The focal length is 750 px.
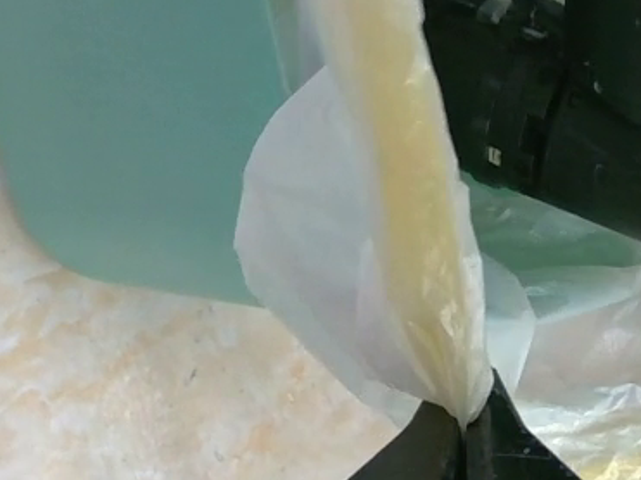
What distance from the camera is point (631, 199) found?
19.9 centimetres

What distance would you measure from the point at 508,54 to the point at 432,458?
0.480 feet

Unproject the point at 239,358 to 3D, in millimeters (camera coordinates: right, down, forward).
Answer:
(-47, 72, 465)

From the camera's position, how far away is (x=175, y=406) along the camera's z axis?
44.0 cm

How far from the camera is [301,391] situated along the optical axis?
0.49m

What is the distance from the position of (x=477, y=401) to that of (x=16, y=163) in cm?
32.1

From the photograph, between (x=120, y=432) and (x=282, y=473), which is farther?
(x=282, y=473)

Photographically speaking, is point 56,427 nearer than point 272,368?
Yes

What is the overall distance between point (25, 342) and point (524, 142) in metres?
0.28

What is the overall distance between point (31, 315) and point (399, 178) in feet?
1.09

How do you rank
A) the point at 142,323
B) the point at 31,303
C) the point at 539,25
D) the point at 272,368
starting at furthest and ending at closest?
the point at 272,368 > the point at 142,323 > the point at 31,303 > the point at 539,25

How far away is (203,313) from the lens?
0.45 m

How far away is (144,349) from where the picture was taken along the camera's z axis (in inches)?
16.97

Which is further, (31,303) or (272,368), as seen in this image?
(272,368)

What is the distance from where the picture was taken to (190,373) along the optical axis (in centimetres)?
44.7

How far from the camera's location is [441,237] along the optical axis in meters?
0.11

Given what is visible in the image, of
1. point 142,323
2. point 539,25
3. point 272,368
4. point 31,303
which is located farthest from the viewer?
point 272,368

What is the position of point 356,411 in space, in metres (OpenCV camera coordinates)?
(0.026, 0.119, 0.517)

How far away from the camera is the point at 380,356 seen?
0.12 meters

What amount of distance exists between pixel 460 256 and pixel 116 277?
0.991 ft

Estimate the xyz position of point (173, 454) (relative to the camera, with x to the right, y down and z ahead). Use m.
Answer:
(-0.081, 0.122, 0.438)

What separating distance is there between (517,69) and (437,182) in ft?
0.37

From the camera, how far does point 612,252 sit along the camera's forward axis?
26.4cm
